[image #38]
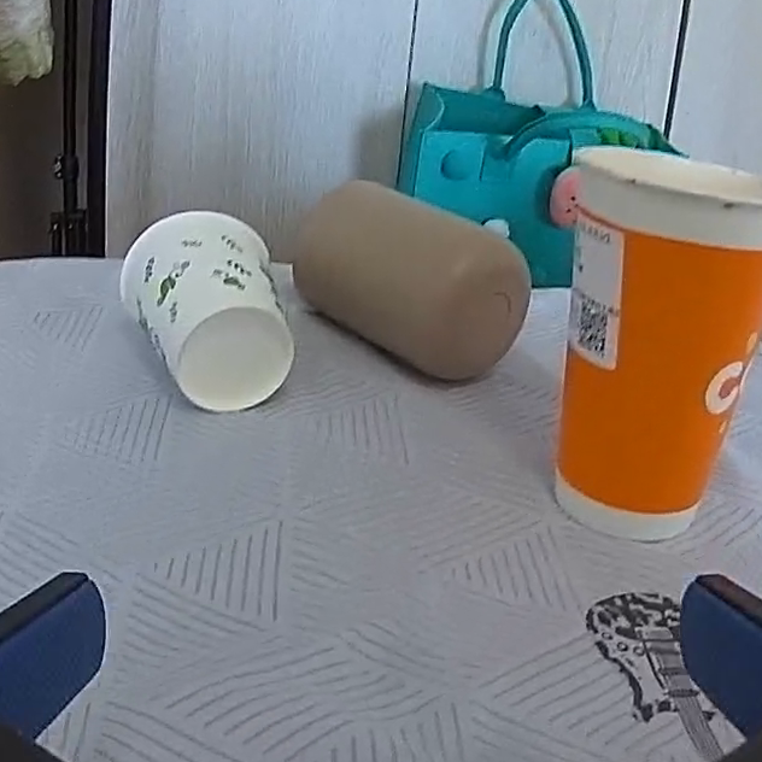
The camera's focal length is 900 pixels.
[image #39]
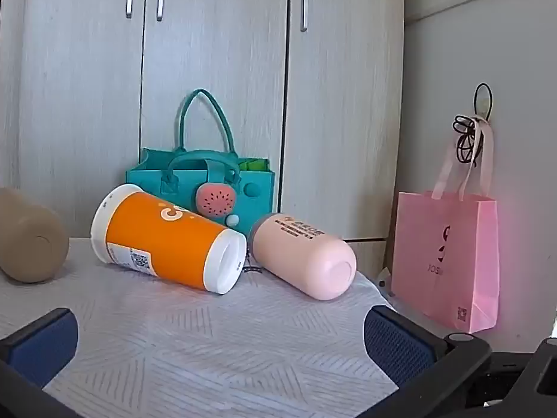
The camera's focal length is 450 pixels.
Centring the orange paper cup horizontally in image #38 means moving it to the left.
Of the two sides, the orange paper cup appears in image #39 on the left.
